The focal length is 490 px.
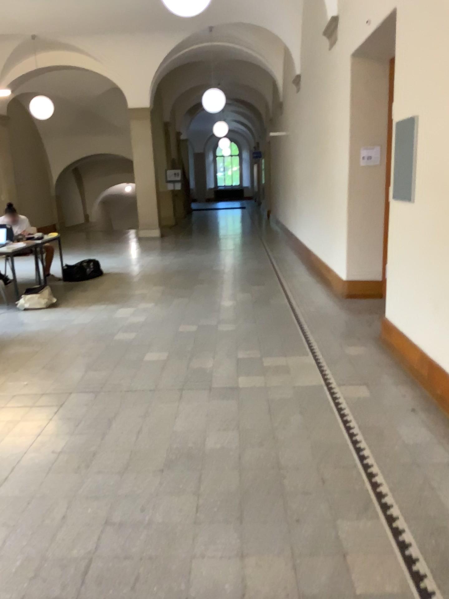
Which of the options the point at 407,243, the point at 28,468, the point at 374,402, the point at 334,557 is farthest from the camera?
the point at 407,243

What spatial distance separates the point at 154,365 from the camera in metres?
4.00

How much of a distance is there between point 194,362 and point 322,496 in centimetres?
190

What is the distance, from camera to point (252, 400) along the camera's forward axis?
3.31 meters

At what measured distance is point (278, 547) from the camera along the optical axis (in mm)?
1986

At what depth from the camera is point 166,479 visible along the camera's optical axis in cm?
245

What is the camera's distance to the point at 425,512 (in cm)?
214

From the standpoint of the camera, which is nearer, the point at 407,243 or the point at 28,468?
the point at 28,468

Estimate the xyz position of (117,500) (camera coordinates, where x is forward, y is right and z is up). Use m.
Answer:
(2.31, -0.50, -0.98)

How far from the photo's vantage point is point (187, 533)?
208 cm

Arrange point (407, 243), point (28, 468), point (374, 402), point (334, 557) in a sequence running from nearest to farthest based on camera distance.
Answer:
point (334, 557) < point (28, 468) < point (374, 402) < point (407, 243)

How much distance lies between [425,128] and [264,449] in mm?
2354

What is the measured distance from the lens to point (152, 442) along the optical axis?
2.81 m

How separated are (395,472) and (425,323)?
4.31ft

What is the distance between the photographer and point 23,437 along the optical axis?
2906 mm

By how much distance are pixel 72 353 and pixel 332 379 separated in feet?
7.41

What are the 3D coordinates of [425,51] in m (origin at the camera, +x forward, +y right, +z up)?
(3.21, 1.32, 1.58)

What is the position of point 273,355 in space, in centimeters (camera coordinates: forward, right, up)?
(411, 42, -53)

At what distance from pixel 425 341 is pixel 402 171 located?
127cm

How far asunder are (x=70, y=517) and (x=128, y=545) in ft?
1.14

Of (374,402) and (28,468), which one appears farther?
(374,402)

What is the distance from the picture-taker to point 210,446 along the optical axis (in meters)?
2.75
